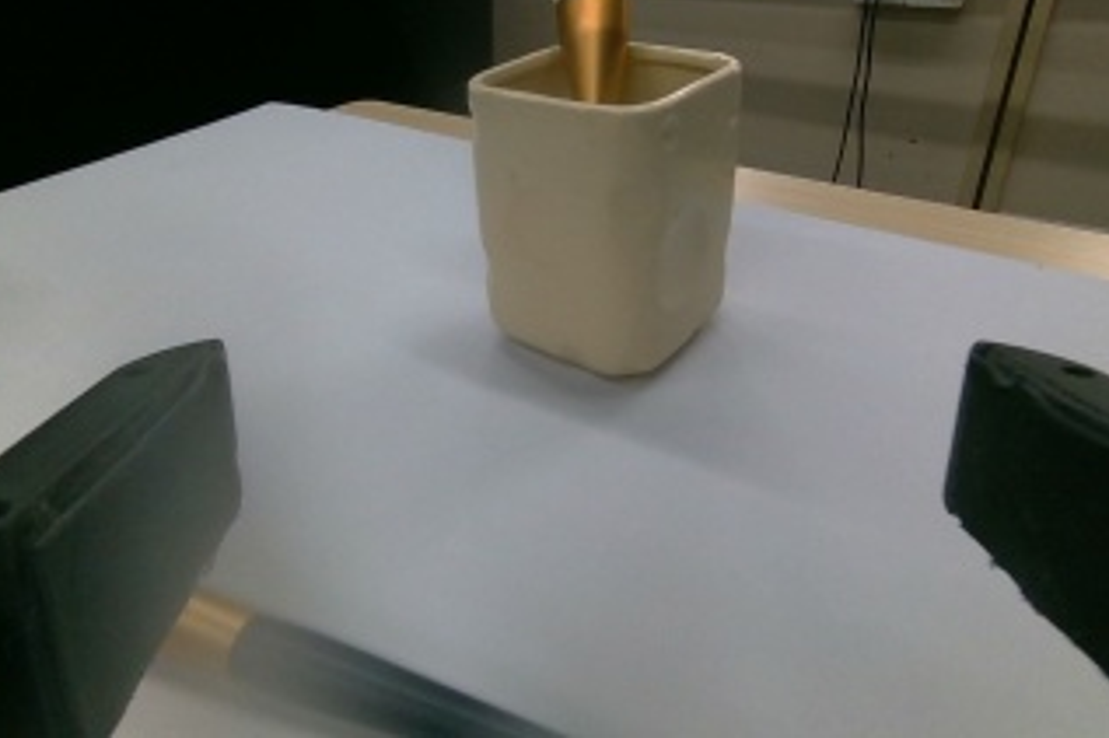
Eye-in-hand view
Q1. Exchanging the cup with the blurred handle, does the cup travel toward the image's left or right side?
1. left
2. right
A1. 1

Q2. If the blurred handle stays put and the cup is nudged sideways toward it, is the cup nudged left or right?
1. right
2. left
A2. 2

